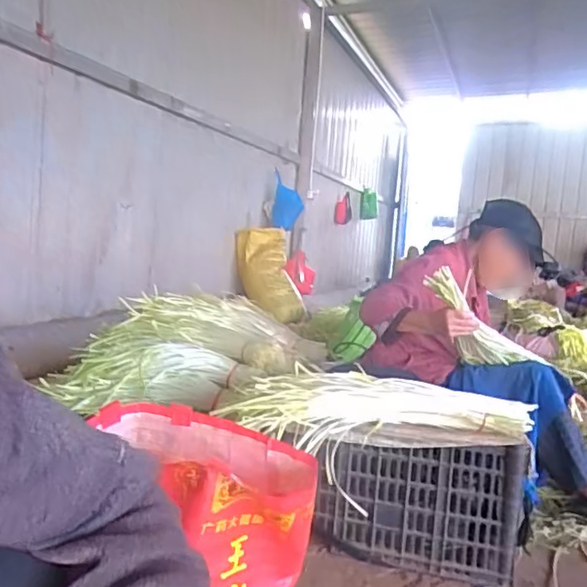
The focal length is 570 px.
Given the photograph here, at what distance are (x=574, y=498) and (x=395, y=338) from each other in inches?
24.85

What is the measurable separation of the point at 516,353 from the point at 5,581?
1464 millimetres

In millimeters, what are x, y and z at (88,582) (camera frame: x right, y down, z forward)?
(-99, 139, 276)

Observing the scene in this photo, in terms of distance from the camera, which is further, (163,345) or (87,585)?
(163,345)

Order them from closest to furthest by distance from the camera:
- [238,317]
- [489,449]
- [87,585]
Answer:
[87,585] → [489,449] → [238,317]

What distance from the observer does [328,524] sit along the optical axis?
1225 mm

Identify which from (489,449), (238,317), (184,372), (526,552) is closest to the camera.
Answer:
(489,449)

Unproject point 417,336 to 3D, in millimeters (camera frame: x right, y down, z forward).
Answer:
(347, 121, 1601)

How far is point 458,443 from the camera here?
1.152 meters

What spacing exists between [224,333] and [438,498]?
79.9 centimetres

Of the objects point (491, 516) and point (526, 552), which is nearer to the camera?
point (491, 516)

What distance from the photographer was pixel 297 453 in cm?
79.9

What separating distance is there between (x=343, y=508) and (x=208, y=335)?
26.81 inches

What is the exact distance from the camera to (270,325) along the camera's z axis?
1.920 m

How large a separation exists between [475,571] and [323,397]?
46.2 centimetres

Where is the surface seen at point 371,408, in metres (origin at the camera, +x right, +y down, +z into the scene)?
(0.166, 0.246, 1.222)

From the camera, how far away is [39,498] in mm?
276

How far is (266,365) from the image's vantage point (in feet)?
5.169

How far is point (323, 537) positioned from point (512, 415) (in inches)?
18.83

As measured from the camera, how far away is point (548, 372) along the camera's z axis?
1.472 m

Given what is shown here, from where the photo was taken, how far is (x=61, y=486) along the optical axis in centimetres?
28.7

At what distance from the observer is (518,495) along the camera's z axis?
1.120 m

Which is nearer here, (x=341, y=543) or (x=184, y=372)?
(x=341, y=543)
